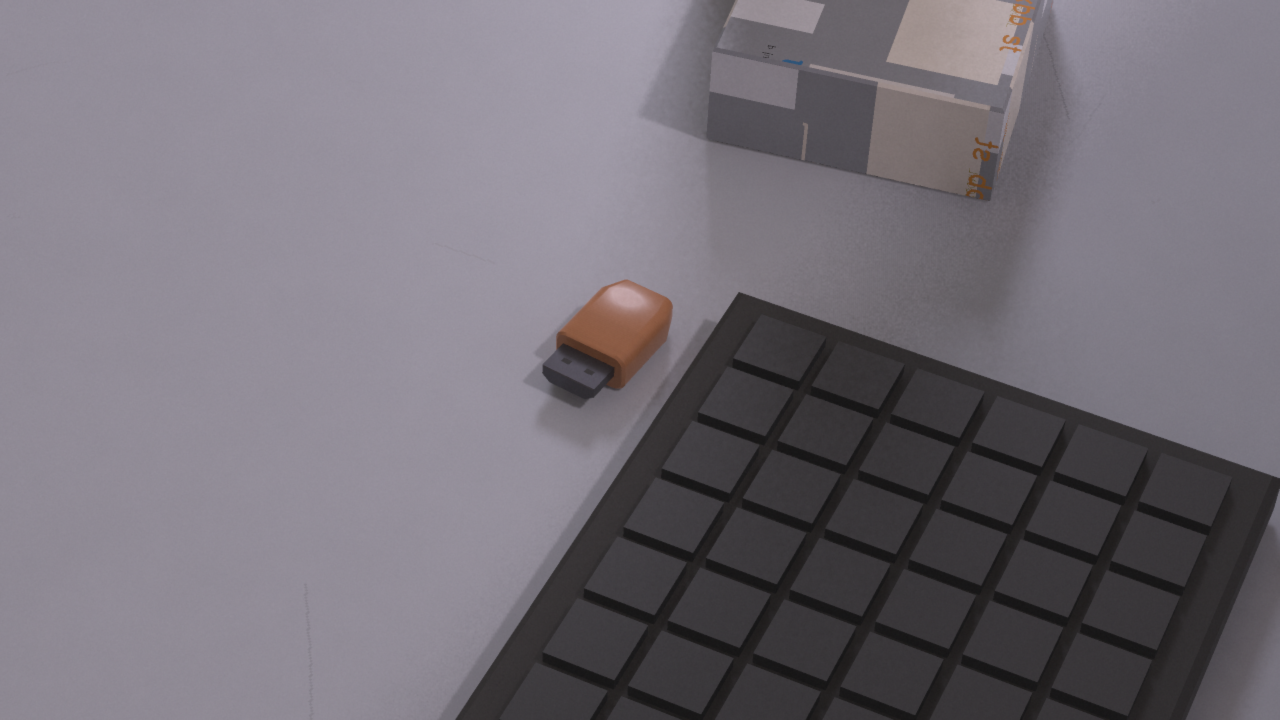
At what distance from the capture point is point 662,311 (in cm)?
64.3

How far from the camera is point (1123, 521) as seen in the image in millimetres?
596

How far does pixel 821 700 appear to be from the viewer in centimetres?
55.8

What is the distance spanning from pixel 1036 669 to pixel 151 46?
0.977 ft

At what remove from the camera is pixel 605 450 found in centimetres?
62.4

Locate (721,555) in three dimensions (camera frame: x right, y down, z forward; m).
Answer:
(0.017, 0.041, 0.581)

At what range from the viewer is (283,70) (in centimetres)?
71.7

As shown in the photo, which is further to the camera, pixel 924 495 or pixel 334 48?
pixel 334 48

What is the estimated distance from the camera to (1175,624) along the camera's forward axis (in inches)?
22.67

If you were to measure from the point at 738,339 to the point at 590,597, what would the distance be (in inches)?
3.35

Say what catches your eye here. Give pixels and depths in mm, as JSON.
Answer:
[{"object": "plug", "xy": [609, 339], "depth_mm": 635}]

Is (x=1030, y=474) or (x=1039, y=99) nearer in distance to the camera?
(x=1030, y=474)

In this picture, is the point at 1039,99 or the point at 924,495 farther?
the point at 1039,99

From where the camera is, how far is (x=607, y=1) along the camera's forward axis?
0.742 metres

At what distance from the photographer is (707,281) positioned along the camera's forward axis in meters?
0.666

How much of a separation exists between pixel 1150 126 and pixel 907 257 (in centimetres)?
8.4

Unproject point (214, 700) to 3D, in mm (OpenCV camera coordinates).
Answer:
(-87, 70, 570)
